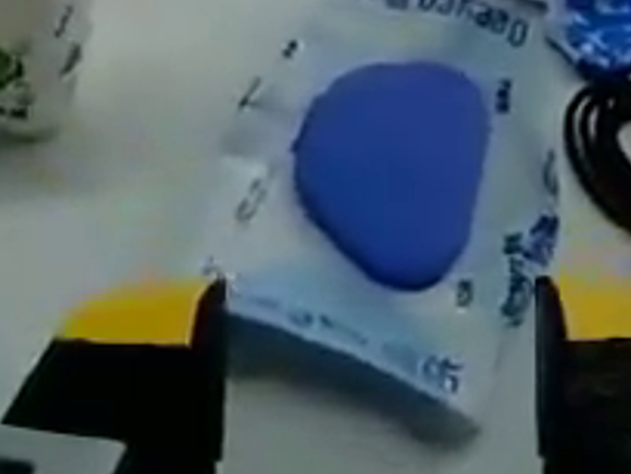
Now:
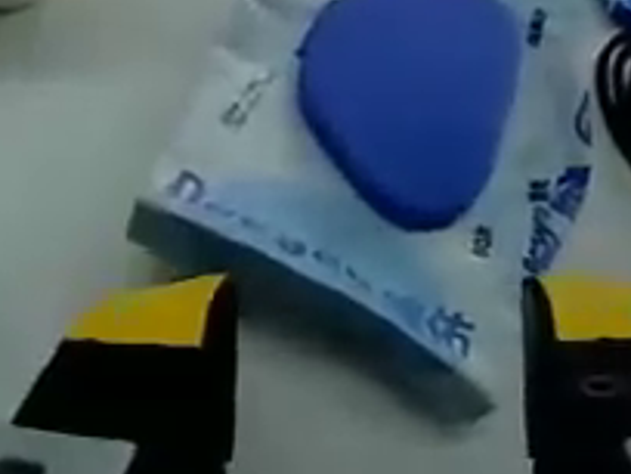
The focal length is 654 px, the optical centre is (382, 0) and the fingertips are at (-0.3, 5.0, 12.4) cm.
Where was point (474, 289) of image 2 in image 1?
[460, 336]
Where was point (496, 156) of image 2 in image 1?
[473, 217]
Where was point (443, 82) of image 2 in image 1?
[421, 157]
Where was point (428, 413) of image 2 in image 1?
[427, 443]
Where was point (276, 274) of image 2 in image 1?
[287, 341]
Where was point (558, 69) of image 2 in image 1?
[526, 131]
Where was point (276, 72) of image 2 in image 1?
[275, 168]
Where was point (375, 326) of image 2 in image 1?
[375, 376]
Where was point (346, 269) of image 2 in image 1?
[347, 331]
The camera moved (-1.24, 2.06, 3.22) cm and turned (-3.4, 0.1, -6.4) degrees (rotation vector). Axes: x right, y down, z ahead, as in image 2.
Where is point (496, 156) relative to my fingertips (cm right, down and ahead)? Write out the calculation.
In image 1: (473, 217)
Lens distortion: small
With the camera's turn undone = (473, 217) rotated by (3.4, -0.1, 6.4) degrees = (448, 183)
Parallax in x = 448 - 496 = -48 px
Pixels from centre = 448 - 382 = 66 px
Depth = (focal length × move right - pixels from centre × move ahead) / parallax = (654 × (-1.24) - 66 × 3.22) / (-48) = (-810.96 - 212.52) / (-48) = -1023.48 / (-48) = 21.3 cm
Right of the camera ≈ 3.8 cm
Down from the camera ≈ 5.2 cm
From the fingertips = (right, down, depth) - fingertips = (3.8, 5.2, 21.3) - (-0.3, 5.0, 12.4) = (4.1, 0.2, 8.9) cm
Is that point where the fingertips would close? no
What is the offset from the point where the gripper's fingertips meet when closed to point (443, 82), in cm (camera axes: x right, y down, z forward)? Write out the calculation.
In image 1: (421, 157)
Lens distortion: small
With the camera's turn undone = (421, 157) rotated by (3.4, -0.1, 6.4) degrees = (404, 120)
Parallax in x = 404 - 443 = -39 px
Pixels from centre = 404 - 382 = 22 px
Depth = (focal length × move right - pixels from centre × move ahead) / parallax = (654 × (-1.24) - 22 × 3.22) / (-39) = (-810.96 - 70.84) / (-39) = -881.8 / (-39) = 22.6 cm
Right of the camera = (x - centre x) × depth / focal length = (443 - 382) × 22.6 / 654 = 2.1 cm
Down from the camera = (y - centre y) × depth / focal length = (82 - 0) × 22.6 / 654 = 2.8 cm
From the fingertips = (right, down, depth) - fingertips = (2.1, 2.8, 22.6) - (-0.3, 5.0, 12.4) = (2.4, -2.2, 10.2) cm
Is that point where the fingertips would close? no
